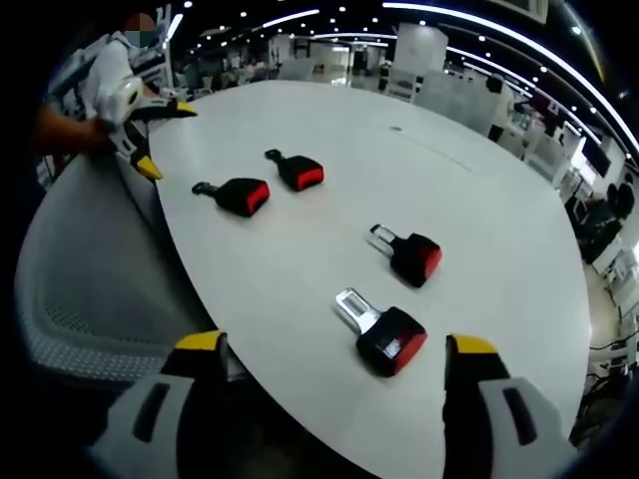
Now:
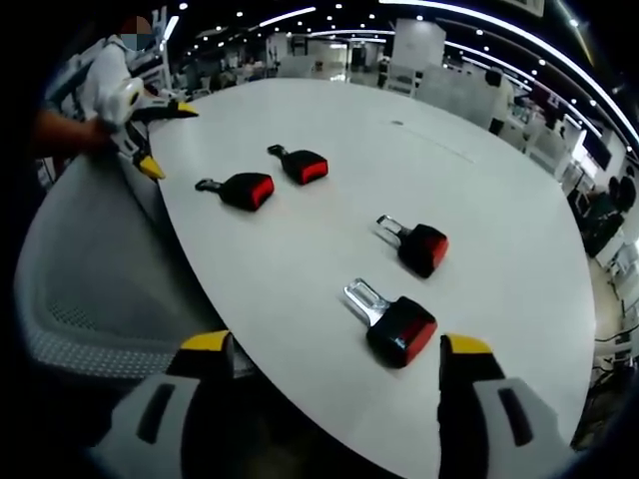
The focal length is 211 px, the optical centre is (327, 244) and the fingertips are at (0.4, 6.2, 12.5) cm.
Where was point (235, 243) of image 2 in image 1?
[230, 249]
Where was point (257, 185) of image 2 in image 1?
[252, 191]
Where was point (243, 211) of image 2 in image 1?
[238, 216]
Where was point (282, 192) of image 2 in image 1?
[277, 198]
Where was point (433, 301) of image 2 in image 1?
[424, 311]
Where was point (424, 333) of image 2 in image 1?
[414, 344]
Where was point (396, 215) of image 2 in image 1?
[391, 223]
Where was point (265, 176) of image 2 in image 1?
[260, 182]
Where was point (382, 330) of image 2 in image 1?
[372, 339]
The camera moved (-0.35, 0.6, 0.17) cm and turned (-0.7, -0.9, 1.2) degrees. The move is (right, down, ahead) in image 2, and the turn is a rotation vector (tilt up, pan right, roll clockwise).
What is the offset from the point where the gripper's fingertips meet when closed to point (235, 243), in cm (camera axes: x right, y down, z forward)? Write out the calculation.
In image 1: (230, 249)
Lens distortion: small
Corrected for the turn = (230, 249) rotated by (0.7, 0.9, -1.2) degrees = (234, 248)
Parallax in y = 248 − 243 = 5 px, too small to triangulate
Estimated depth ≈ 23.3 cm
Right of the camera ≈ -10.8 cm
Down from the camera ≈ 0.0 cm
Offset = (right, down, depth) − fingertips = (-10.8, 0.0, 23.3) − (0.4, 6.2, 12.5) = (-11.2, -6.2, 10.8) cm
Between the fingers? no
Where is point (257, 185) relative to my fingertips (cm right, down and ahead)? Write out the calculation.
In image 1: (252, 191)
Lens distortion: small
Corrected for the turn = (252, 191) rotated by (0.7, 0.9, -1.2) degrees = (254, 190)
Parallax in y = 190 − 185 = 5 px, too small to triangulate
Estimated depth ≈ 25.3 cm
Right of the camera ≈ -9.0 cm
Down from the camera ≈ -7.6 cm
Offset = (right, down, depth) − fingertips = (-9.0, -7.6, 25.3) − (0.4, 6.2, 12.5) = (-9.4, -13.8, 12.8) cm
Between the fingers? no
